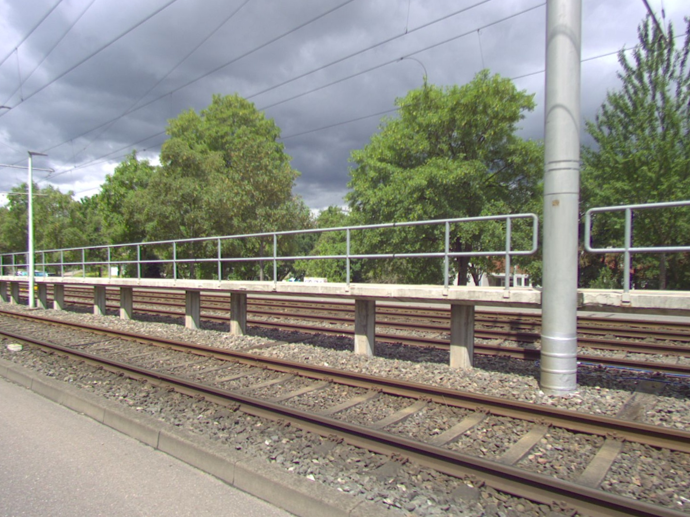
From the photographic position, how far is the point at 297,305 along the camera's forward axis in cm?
1687

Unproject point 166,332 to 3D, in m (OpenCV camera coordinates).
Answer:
(-3.87, 1.55, 10.28)

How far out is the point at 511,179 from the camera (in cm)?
3081

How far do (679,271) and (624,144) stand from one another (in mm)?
29958

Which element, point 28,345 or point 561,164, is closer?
point 561,164

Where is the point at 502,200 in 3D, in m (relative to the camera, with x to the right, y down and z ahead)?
(9.04, -3.25, 28.24)

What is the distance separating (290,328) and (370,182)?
17861mm

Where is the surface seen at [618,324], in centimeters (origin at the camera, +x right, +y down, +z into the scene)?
(585, 137, 1064)

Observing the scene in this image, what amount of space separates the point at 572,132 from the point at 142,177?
34.4 m

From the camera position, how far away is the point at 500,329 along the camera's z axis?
10.6m

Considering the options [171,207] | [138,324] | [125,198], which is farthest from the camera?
[125,198]

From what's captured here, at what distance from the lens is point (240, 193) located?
27.4m

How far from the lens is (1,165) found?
92.2ft

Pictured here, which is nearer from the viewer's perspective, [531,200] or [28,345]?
[28,345]

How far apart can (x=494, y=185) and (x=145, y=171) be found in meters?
24.6

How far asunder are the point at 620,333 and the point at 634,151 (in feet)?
45.6

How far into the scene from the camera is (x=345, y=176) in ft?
98.1

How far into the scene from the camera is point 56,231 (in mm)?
49173

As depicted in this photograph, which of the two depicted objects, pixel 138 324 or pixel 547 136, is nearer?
pixel 547 136

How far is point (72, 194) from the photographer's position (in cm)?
4952

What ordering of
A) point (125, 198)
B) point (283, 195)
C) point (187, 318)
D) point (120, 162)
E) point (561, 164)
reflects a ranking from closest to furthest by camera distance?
point (561, 164)
point (187, 318)
point (283, 195)
point (125, 198)
point (120, 162)

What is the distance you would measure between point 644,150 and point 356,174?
48.1ft

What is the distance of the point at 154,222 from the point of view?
112ft
